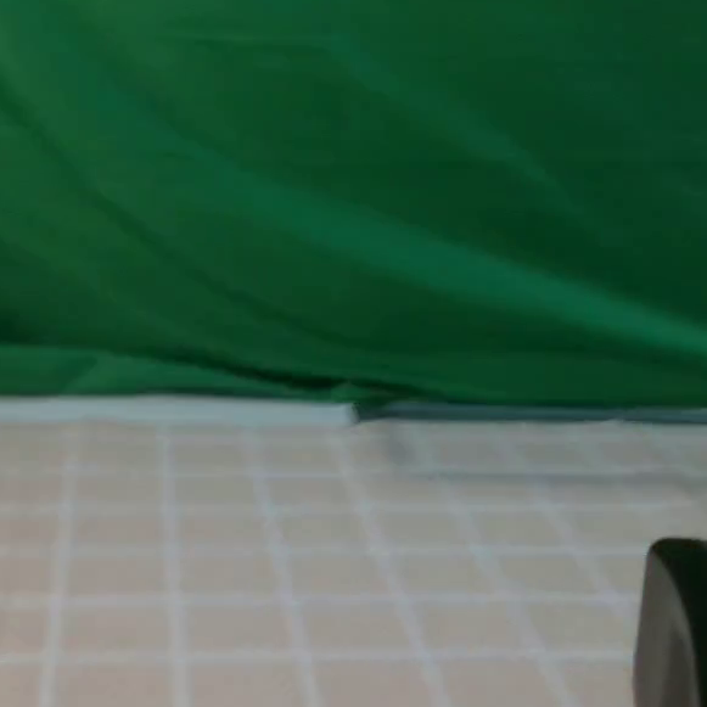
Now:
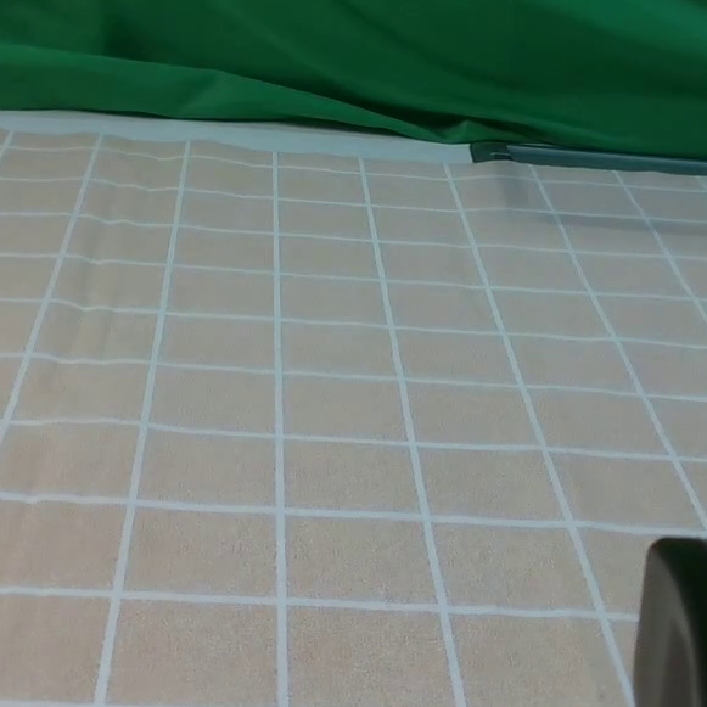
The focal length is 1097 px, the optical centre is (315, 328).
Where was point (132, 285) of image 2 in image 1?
[24, 575]
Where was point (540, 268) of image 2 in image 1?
[428, 526]
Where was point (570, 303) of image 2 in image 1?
[459, 560]
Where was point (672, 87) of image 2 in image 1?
[531, 343]
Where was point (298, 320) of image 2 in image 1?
[195, 599]
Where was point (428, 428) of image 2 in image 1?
[332, 705]
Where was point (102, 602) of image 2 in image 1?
out of view
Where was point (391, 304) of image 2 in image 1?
[286, 575]
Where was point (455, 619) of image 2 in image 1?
out of view
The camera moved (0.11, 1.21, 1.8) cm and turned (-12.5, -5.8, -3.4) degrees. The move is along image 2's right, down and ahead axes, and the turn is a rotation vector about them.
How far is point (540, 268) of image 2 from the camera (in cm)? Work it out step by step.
In image 1: (428, 526)
Lens distortion: small
Corrected for the turn = (428, 526) rotated by (12.5, 5.8, 3.4) degrees = (535, 295)
Shift in y = 295 − 268 = 27 px
Pixels from centre = 295 − 328 = -33 px
Depth = (focal length × move down − pixels from centre × move ahead) / shift = (1097 × 1.21 − (-33) × 1.8) / 27 = (1327.37 − (-59.4)) / 27 = 1386.77 / 27 = 51.4 cm
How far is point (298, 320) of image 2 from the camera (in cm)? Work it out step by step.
In image 1: (195, 599)
Lens distortion: small
Corrected for the turn = (195, 599) rotated by (12.5, 5.8, 3.4) degrees = (300, 349)
Shift in y = 349 − 320 = 29 px
Pixels from centre = 349 − 328 = 21 px
Depth = (focal length × move down − pixels from centre × move ahead) / shift = (1097 × 1.21 − 21 × 1.8) / 29 = (1327.37 − 37.8) / 29 = 1289.57 / 29 = 44.5 cm
